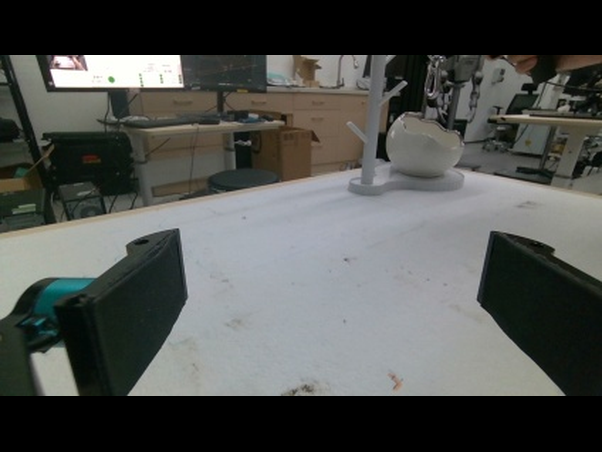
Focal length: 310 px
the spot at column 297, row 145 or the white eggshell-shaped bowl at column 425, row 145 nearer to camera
the white eggshell-shaped bowl at column 425, row 145
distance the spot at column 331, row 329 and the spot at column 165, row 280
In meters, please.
about 0.157 m
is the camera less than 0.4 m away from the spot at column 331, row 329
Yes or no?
yes
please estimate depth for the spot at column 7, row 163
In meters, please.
about 2.225 m
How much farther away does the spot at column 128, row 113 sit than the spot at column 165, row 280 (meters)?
about 1.480 m
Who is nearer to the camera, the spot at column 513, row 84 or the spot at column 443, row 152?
the spot at column 443, row 152
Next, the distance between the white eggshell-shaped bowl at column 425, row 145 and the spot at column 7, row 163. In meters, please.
about 2.915 m
